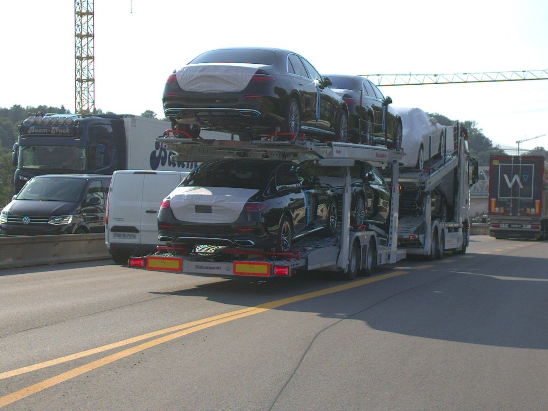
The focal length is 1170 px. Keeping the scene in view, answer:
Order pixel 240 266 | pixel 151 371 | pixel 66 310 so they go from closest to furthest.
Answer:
pixel 151 371 → pixel 66 310 → pixel 240 266

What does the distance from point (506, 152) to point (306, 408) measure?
48.9m

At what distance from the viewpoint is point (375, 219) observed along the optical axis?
22.8 m

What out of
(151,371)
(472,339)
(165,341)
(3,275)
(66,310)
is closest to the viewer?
(151,371)

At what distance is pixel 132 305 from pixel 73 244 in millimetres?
9345

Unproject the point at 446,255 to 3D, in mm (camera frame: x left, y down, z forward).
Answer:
(-4413, 1276, 30002)

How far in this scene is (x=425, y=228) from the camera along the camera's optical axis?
2758 cm

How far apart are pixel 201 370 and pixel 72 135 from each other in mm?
25614

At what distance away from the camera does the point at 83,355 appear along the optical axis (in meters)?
10.6

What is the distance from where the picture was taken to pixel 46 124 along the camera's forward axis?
34852 mm

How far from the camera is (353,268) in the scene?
66.4 ft

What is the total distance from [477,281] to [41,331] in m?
11.1

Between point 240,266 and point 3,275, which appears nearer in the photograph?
point 240,266

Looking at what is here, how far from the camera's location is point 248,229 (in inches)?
663

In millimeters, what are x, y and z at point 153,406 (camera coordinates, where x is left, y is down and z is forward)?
(837, 1386, 8174)

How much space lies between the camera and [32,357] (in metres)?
10.4

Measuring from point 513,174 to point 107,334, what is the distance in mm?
45606

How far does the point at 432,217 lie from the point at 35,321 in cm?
1701

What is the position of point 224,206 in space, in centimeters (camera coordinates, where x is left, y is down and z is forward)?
(72, 1, 1697)

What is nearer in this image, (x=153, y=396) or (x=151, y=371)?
(x=153, y=396)

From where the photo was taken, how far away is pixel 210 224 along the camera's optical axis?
672 inches

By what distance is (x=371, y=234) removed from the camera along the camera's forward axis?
21.4 metres
